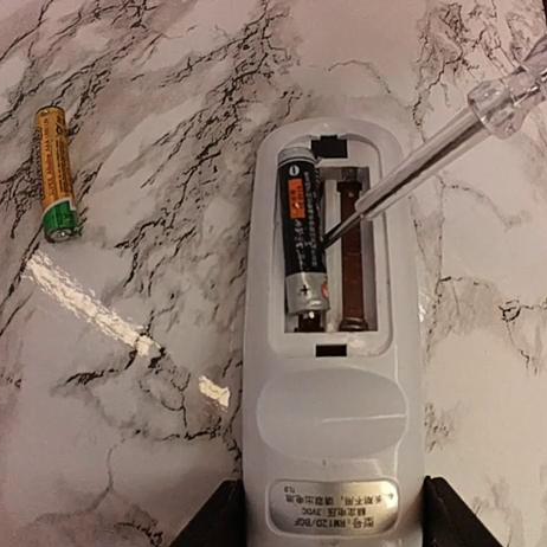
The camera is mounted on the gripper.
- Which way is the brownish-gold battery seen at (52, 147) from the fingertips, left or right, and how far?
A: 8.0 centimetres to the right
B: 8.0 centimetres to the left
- B
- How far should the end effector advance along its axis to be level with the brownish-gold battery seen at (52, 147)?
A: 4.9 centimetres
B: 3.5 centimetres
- B
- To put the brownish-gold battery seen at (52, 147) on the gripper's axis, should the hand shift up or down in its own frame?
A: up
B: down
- A
